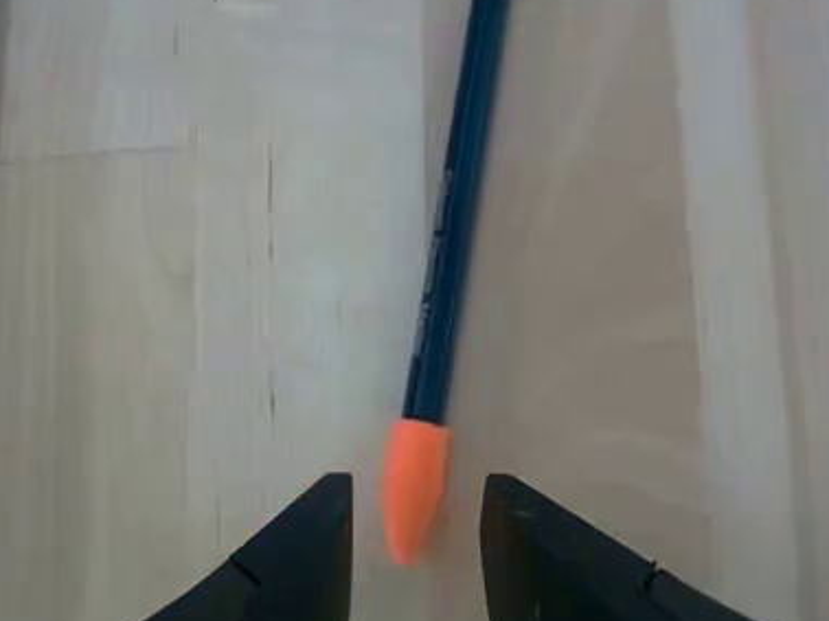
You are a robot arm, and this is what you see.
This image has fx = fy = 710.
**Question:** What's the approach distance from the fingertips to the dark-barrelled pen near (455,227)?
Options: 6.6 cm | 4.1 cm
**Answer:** 4.1 cm

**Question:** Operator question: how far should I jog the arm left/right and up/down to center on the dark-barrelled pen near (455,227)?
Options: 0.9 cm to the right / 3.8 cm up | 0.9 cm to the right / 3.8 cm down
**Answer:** 0.9 cm to the right / 3.8 cm up

